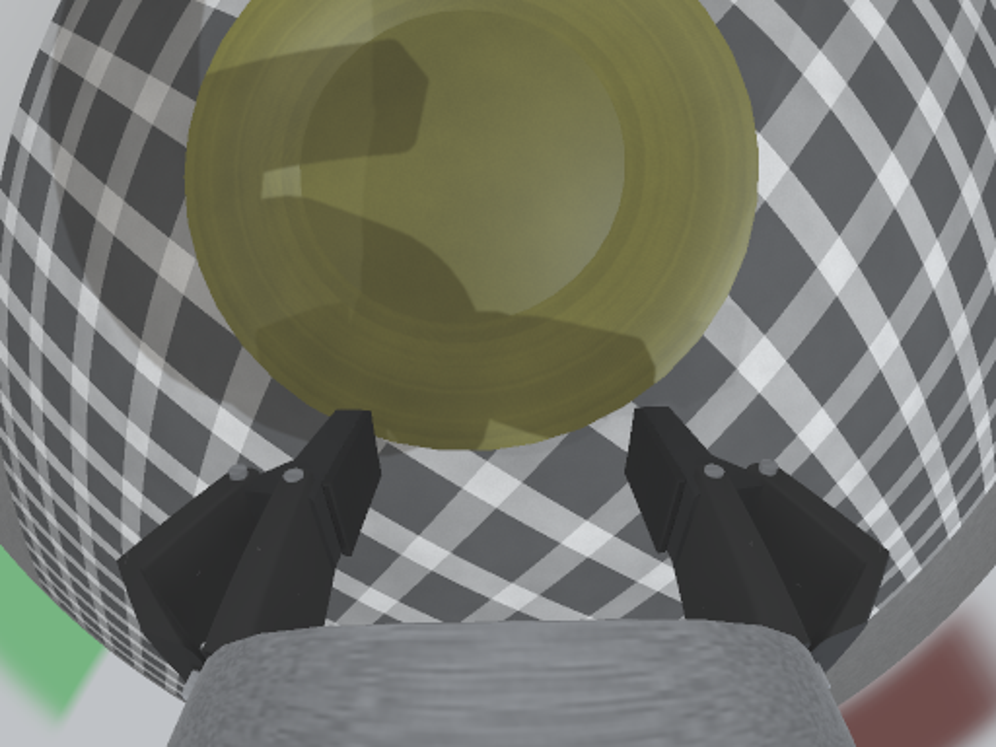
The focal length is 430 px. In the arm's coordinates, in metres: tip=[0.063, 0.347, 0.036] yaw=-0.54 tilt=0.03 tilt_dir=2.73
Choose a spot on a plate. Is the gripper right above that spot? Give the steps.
Plate: at (471, 205)
Spot straight below the gripper: (503, 422)
Gap right in the picture ≈ -0.009 m
Gap up in the picture ≈ 0.066 m
Picture right, in the arm's axes = (cos(yaw), sin(yaw)) = (cos(-0.54), sin(-0.54)) = (0.858, -0.514)
Picture up, in the arm's axes = (-sin(yaw), cos(yaw)) = (0.514, 0.858)
Move = gap right × picture right + gap up × picture up = -0.009 × (0.858, -0.514) + 0.066 × (0.514, 0.858) = (0.026, 0.061) m
New position = tip + move = (0.063, 0.347) + (0.026, 0.061) = (0.089, 0.408) m
Distance to move = √(0.026² + 0.061²) = 0.066 m
Lined up (within 0.02 m)? 0.066 ≥ 0.02, so no
